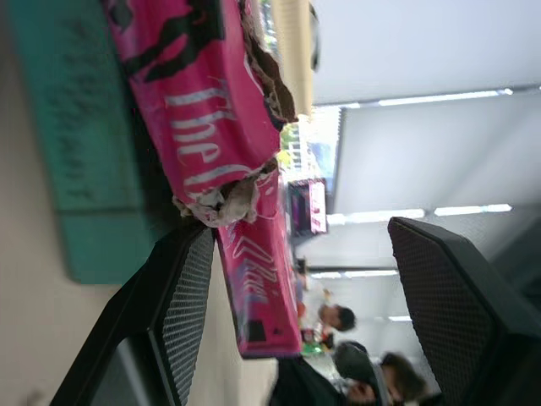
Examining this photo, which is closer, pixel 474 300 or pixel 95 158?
pixel 474 300

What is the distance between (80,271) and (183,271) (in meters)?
0.067

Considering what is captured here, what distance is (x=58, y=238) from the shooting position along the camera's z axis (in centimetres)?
11.3

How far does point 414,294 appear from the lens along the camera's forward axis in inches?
3.55

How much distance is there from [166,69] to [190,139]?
17 mm

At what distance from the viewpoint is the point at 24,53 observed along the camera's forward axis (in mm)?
95

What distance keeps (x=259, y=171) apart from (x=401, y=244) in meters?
0.047

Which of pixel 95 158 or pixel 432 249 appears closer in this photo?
pixel 432 249

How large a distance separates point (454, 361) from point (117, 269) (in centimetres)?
10.3

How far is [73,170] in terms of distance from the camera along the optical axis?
0.345ft

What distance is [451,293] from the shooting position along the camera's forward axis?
69mm

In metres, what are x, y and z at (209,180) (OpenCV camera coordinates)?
(-0.016, -0.006, 0.084)

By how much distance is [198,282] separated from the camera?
86 mm

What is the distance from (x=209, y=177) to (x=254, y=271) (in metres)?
0.062

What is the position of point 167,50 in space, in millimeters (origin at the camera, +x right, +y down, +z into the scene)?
(-24, -35, 76)

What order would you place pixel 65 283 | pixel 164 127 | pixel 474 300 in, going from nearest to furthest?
1. pixel 474 300
2. pixel 164 127
3. pixel 65 283

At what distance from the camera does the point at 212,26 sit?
0.246 ft

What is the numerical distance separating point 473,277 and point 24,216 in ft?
0.396

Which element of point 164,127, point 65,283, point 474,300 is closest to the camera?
point 474,300

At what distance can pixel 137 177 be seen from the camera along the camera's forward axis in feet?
0.341

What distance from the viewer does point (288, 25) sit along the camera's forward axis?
0.452 metres

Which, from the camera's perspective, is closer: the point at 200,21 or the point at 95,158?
the point at 200,21

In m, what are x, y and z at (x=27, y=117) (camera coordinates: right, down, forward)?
(-0.074, -0.026, 0.100)
